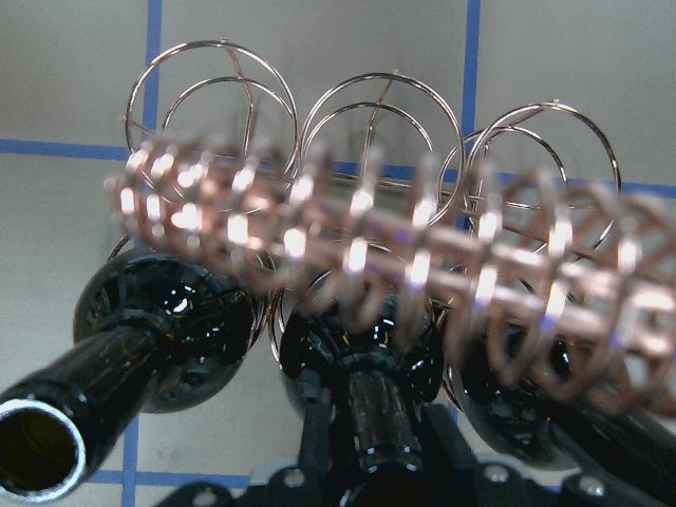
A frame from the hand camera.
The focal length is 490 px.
The distance from the camera to point (336, 184) is 36.0 centimetres.
Point (357, 92) is more remote from the camera than point (243, 302) by 15.0 centimetres.
The camera sees point (217, 407) at a depth of 36.1 centimetres.
Of the two, point (528, 482) and point (514, 289), the one nearest the camera is point (528, 482).
The distance between the lens and point (643, 166) is 37.4 centimetres.
